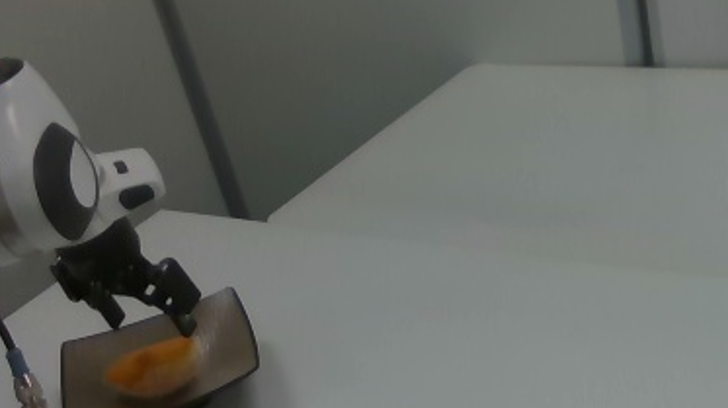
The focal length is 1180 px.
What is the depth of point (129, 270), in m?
1.206
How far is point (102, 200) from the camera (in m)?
1.131
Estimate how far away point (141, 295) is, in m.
1.225
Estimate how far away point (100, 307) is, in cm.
128.3
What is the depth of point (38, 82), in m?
1.055
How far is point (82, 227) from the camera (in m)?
1.043
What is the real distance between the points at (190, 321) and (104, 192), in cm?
18.9
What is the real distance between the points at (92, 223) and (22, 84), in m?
0.155
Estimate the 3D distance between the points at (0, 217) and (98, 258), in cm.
17.7
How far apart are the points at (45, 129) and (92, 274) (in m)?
0.186
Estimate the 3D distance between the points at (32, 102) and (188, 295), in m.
0.272
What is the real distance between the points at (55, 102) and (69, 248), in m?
0.157
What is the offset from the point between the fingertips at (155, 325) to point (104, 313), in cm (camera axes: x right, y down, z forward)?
-5.1, -1.3, -1.3
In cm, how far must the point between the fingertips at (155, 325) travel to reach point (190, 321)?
5.9
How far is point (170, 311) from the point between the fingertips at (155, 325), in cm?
7.0
